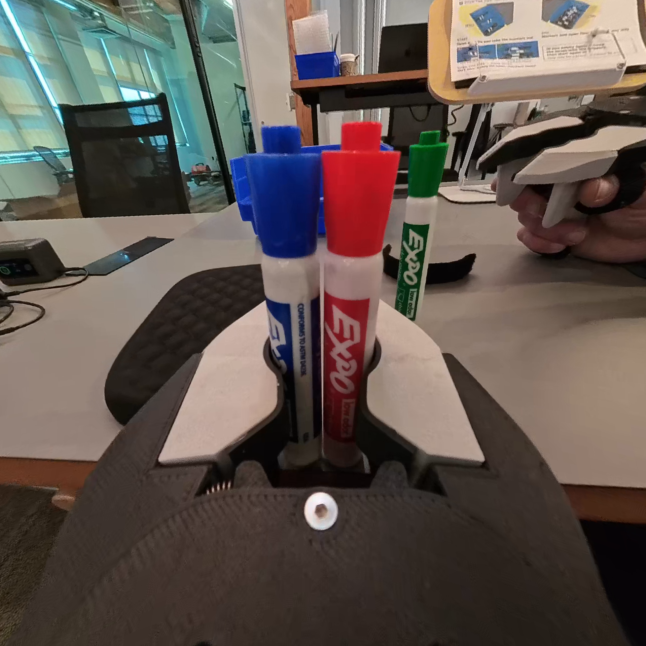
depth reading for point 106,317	25 centimeters
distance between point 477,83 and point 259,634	63 centimeters
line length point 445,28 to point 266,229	68 centimeters
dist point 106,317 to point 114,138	117 centimeters
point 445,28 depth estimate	48 centimeters
